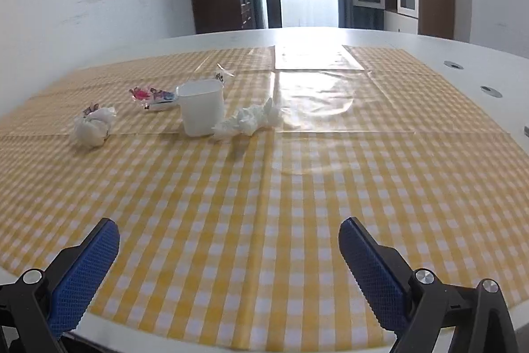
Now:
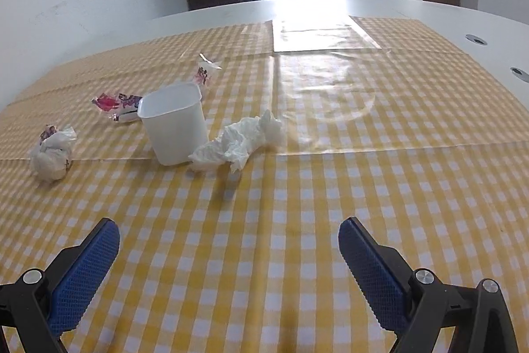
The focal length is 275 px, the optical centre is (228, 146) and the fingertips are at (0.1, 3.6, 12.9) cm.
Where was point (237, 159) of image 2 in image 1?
[249, 126]
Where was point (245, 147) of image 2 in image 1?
[254, 121]
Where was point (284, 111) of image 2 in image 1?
[281, 107]
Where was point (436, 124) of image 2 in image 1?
[399, 119]
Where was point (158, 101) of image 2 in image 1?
[190, 88]
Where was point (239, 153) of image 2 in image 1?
[251, 123]
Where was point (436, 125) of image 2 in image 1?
[399, 120]
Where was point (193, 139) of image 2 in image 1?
[215, 115]
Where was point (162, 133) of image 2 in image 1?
[191, 111]
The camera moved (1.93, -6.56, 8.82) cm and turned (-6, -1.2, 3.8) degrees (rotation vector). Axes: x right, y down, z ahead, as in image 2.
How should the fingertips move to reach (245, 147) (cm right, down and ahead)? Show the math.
Match in image 1: (254, 121)
Lens distortion: small
Without the rotation = (254, 121) rotated by (6, 1.2, -3.8) degrees = (258, 90)
Disparity in y = 90 - 147 = -57 px
Pixels from centre = 90 - 146 = -56 px
Depth = (focal length * move down - pixels from centre * move ahead) / disparity = (275 * (-6.56) - (-56) * 8.82) / (-57) = (-1804 - (-493.92)) / (-57) = -1310.08 / (-57) = 23.0 cm
Right of the camera = (x - centre x) * depth / focal length = (245 - 228) * 23.0 / 275 = 1.4 cm
Down from the camera = (y - centre y) * depth / focal length = (147 - 146) * 23.0 / 275 = 0.1 cm
From the fingertips = (right, down, depth) - fingertips = (1.4, 0.1, 23.0) - (0.1, 3.6, 12.9) = (1.3, -3.5, 10.1) cm
Between the fingers? no
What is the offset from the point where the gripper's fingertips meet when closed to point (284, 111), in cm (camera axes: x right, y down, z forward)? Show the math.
Match in image 1: (281, 107)
Lens distortion: small
Without the rotation = (281, 107) rotated by (6, 1.2, -3.8) degrees = (284, 73)
Disparity in y = 73 - 111 = -38 px
Pixels from centre = 73 - 146 = -73 px
Depth = (focal length * move down - pixels from centre * move ahead) / disparity = (275 * (-6.56) - (-73) * 8.82) / (-38) = (-1804 - (-643.86)) / (-38) = -1160.14 / (-38) = 30.5 cm
Right of the camera = (x - centre x) * depth / focal length = (284 - 228) * 30.5 / 275 = 6.2 cm
Down from the camera = (y - centre y) * depth / focal length = (111 - 146) * 30.5 / 275 = -3.9 cm
From the fingertips = (right, down, depth) - fingertips = (6.2, -3.9, 30.5) - (0.1, 3.6, 12.9) = (6.1, -7.5, 17.6) cm
Between the fingers? no
